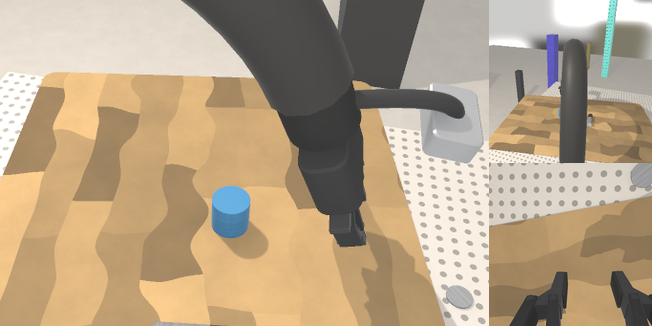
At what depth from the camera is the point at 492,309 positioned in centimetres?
17.6

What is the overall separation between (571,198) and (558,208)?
17 millimetres

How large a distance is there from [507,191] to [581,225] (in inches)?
3.70

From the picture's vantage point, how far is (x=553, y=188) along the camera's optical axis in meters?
0.144

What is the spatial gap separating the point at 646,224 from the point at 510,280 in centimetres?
16.6

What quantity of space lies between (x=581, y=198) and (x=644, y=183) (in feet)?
0.203

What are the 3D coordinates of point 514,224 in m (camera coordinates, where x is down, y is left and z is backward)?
(-0.023, 0.064, -0.156)

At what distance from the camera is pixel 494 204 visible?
0.160m

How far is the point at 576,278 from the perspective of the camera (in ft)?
0.490

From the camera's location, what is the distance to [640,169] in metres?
0.124

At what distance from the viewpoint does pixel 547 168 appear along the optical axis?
14.3cm

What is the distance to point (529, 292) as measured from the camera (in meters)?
0.163

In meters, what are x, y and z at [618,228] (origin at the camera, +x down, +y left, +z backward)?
(-0.016, -0.049, -0.134)

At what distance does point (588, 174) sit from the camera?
13.5 centimetres

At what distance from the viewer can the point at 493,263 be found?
0.168 m

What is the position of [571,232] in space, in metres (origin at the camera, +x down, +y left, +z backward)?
(-0.013, -0.002, -0.144)
